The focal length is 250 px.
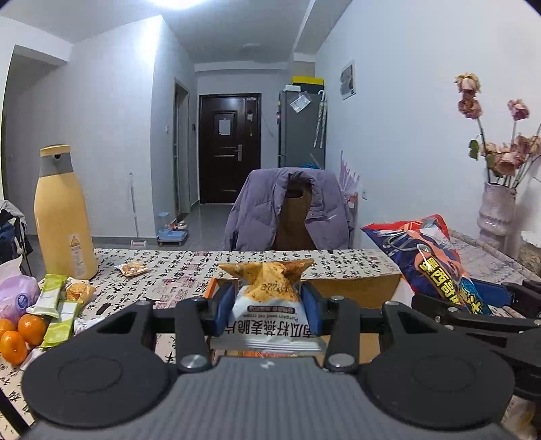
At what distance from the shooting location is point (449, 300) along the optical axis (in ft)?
0.45

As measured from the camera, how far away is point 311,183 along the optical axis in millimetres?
1171

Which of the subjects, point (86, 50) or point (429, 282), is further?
point (86, 50)

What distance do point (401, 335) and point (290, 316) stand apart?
0.06 m

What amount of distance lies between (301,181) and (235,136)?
3668 millimetres

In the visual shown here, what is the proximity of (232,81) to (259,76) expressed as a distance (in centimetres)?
50.9

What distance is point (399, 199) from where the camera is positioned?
1396 mm

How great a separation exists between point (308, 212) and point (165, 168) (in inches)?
94.28

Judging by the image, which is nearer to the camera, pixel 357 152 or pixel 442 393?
pixel 442 393

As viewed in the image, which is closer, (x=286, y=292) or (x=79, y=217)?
(x=286, y=292)

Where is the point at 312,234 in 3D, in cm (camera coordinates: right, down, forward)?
(21.1, 3.9, 119.8)

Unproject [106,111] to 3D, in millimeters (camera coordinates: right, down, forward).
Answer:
(-1814, -1278, 2193)

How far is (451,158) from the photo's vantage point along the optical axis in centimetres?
88.5

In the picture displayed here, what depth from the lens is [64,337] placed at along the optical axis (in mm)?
260

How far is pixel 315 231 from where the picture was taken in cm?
119.5

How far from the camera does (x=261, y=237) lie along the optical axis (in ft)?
3.93

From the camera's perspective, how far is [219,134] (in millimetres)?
4434

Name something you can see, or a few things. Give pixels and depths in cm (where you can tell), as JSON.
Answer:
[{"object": "oranges", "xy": [17, 337]}, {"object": "small oat crisp packet", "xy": [270, 304], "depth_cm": 12.4}, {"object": "small wrapped snack", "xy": [132, 268], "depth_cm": 52.5}, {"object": "counter", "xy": [176, 270], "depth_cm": 55.1}]
